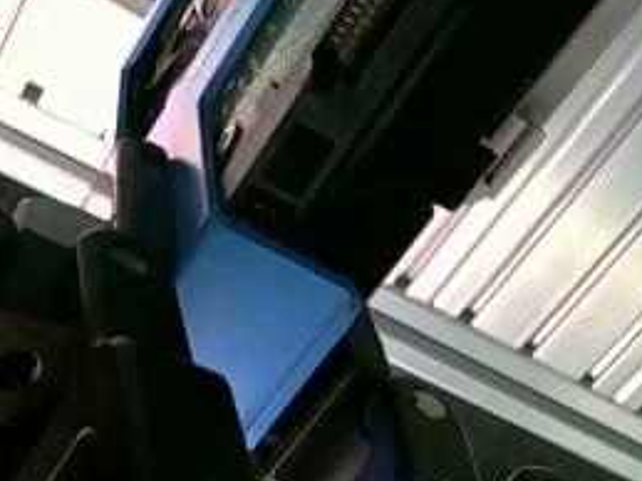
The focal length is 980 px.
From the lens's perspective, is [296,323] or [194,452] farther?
[296,323]

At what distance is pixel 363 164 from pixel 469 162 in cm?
1.3

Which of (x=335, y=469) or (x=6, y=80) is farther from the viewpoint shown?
(x=6, y=80)

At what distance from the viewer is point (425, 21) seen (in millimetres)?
122

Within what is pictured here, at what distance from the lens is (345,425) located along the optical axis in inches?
5.18

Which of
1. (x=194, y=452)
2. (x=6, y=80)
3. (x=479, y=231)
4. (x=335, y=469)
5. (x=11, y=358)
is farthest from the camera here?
(x=479, y=231)

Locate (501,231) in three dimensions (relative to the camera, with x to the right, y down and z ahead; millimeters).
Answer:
(83, -3, 486)

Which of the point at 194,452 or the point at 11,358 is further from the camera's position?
the point at 11,358

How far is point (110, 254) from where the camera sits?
114 millimetres

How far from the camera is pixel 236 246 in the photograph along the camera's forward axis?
4.99 inches

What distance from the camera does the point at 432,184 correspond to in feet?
0.42

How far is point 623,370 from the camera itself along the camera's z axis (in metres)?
0.53

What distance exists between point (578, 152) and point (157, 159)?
0.35 m

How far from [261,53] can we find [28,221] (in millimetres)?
52

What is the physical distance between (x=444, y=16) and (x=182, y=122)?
5.7 centimetres

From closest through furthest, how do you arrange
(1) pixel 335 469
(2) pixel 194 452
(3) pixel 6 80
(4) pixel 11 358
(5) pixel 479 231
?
(2) pixel 194 452
(4) pixel 11 358
(1) pixel 335 469
(3) pixel 6 80
(5) pixel 479 231

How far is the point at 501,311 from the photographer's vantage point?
0.51 meters

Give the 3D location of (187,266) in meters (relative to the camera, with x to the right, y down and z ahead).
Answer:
(-0.018, 0.003, 0.128)

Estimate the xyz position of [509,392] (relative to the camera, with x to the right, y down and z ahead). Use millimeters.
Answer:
(97, 81, 531)

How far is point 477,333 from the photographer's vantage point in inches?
20.12

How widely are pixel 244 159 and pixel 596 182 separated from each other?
0.37 metres

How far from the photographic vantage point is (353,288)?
132 mm

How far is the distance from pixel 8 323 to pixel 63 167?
349 mm
